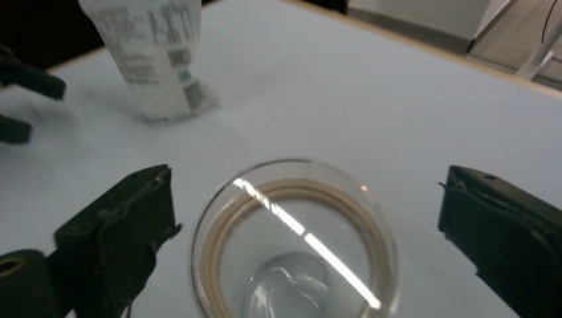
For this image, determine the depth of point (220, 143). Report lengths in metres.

approximately 0.287 metres

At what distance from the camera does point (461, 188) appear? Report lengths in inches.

approximately 3.2 inches

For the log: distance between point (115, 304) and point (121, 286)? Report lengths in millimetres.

approximately 4 millimetres

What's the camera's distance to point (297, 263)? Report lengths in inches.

approximately 8.2 inches

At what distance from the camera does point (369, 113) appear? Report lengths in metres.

approximately 0.301 metres

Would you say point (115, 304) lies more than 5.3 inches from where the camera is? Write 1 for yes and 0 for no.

0

